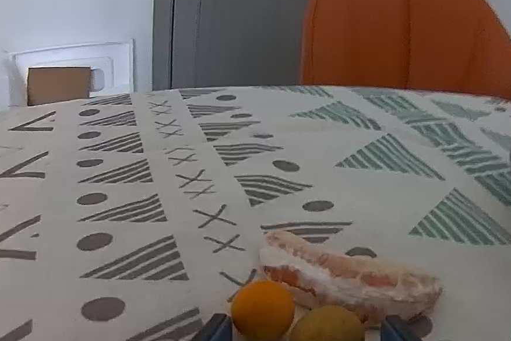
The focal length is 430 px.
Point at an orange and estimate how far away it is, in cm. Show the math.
Pixel: (263, 305)
Edge pixels: (231, 312), (294, 312)
Size in the image = 294 − 231 = 63 px
Real size ≈ 2.4 cm
Distance from the camera = focal length × real size ÷ size in the image = 430 × 2.4 ÷ 63 = 16.4 cm
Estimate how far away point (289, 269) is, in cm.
18.5
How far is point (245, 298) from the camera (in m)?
0.16
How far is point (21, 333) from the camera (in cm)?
14.3
